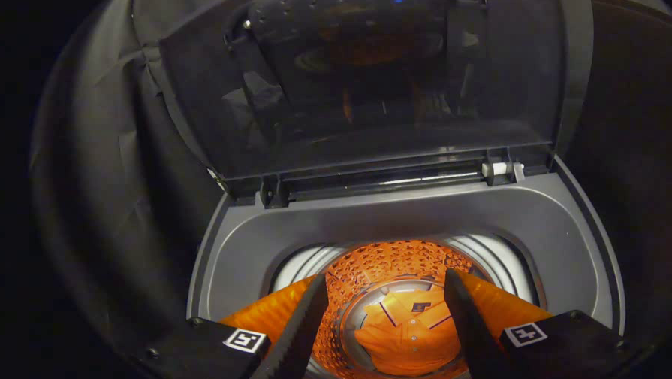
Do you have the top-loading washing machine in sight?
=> yes
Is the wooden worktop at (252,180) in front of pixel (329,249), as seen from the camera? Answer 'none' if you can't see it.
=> none
